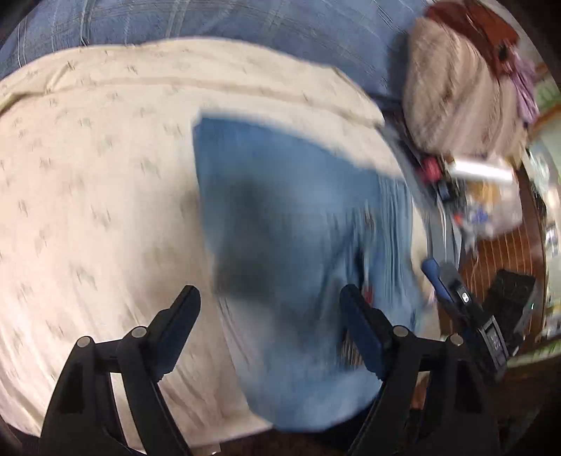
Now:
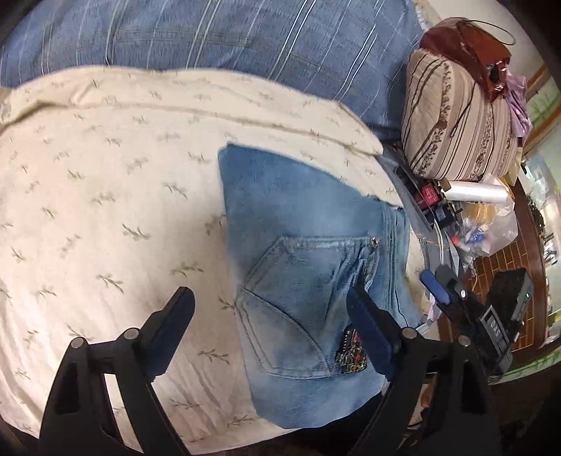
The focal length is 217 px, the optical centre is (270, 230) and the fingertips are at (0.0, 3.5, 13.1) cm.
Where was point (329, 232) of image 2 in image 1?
[320, 211]
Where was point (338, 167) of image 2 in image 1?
[333, 137]
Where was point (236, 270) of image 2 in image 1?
[214, 256]
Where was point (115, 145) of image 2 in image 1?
[87, 126]
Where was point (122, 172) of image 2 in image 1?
[93, 154]
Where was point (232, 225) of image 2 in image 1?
[208, 205]
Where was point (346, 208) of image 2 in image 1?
[341, 182]
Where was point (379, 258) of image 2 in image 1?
[377, 238]
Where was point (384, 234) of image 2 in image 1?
[383, 211]
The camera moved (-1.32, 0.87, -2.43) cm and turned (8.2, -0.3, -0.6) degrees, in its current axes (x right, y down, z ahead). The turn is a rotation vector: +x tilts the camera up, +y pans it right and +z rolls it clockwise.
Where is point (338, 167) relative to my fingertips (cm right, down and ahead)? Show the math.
Same point in image 1: (333, 137)
Lens distortion: too large to triangulate
Estimated depth ~ 29.3 cm
Right of the camera ~ 10.0 cm
Down from the camera ~ -9.0 cm
From the fingertips = (right, down, depth) - fingertips = (10.0, -9.0, 29.3) - (0.0, 3.5, 13.1) = (10.0, -12.5, 16.2) cm
Would closing now pinch that exact spot? no
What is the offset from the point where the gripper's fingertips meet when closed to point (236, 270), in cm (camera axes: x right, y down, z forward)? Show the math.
Same point in image 1: (214, 256)
Lens distortion: small
Corrected for the turn = (214, 256) rotated by (-8.2, 0.3, 0.6) degrees = (213, 288)
Disparity in x = 213 - 236 = -23 px
Pixels from centre = 213 - 270 = -57 px
Depth = (focal length * move right - pixels from centre * move ahead) / disparity = (217 * (-1.32) - (-57) * (-2.43)) / (-23) = (-286.44 - 138.51) / (-23) = -424.95 / (-23) = 18.5 cm
Right of the camera = (x - centre x) * depth / focal length = (236 - 270) * 18.5 / 217 = -2.9 cm
Down from the camera = (y - centre y) * depth / focal length = (270 - 230) * 18.5 / 217 = 3.4 cm
From the fingertips = (right, down, depth) - fingertips = (-2.9, 3.4, 18.5) - (0.0, 3.5, 13.1) = (-2.9, -0.1, 5.4) cm
Would closing now pinch that exact spot? no
